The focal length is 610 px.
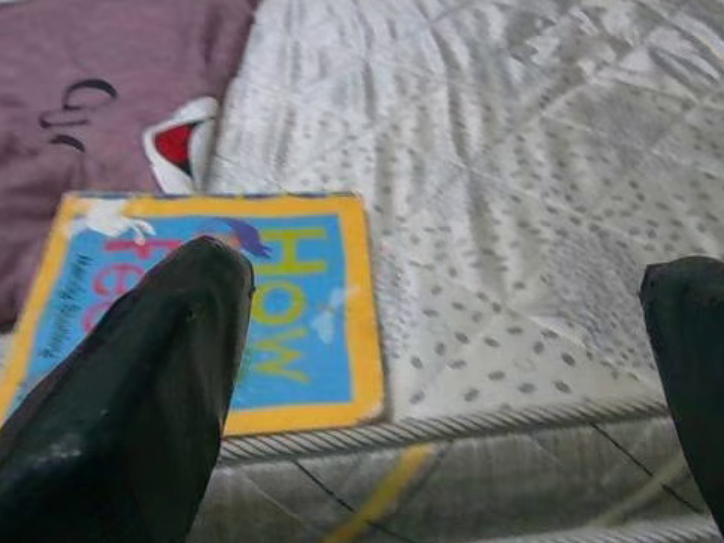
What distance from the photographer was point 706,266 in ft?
0.297

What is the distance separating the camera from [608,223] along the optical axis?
0.403 meters

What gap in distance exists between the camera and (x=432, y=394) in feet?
1.047

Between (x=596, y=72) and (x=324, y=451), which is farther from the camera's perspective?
(x=596, y=72)

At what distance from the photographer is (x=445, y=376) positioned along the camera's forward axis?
326 millimetres

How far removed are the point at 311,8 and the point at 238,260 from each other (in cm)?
66.5

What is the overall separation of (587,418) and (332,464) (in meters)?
0.128

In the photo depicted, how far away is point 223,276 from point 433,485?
24.6 centimetres

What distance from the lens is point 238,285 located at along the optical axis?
9.3 centimetres

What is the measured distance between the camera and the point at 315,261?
14.81 inches

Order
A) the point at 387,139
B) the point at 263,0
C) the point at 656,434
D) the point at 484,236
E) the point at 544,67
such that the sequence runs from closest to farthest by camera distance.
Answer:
the point at 656,434
the point at 484,236
the point at 387,139
the point at 544,67
the point at 263,0

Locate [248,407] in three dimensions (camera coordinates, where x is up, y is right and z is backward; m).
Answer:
(-0.068, -0.056, -0.311)

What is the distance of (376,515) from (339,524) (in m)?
0.019

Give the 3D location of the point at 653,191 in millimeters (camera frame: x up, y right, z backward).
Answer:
(57, 209, -425)

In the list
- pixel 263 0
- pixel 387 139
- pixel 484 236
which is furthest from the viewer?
pixel 263 0

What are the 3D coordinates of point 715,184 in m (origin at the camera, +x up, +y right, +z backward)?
(0.063, 0.256, -0.426)

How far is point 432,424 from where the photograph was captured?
306 mm

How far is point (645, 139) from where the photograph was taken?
471mm

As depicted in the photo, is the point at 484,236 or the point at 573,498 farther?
the point at 484,236

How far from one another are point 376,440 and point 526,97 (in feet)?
1.158

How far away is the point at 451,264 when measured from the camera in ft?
1.260

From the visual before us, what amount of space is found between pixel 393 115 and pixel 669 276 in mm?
444

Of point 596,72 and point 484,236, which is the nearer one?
point 484,236
